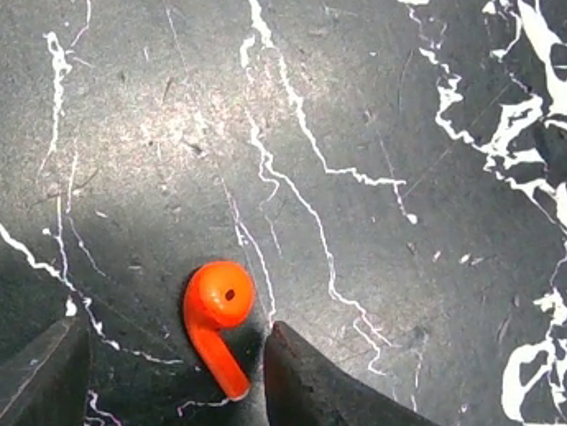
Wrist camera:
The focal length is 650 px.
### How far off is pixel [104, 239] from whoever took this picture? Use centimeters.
approx. 14.7cm

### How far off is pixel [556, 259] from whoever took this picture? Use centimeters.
approx. 18.1cm

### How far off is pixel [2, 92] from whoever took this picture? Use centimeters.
approx. 14.1cm

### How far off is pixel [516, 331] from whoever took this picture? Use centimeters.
approx. 17.7cm

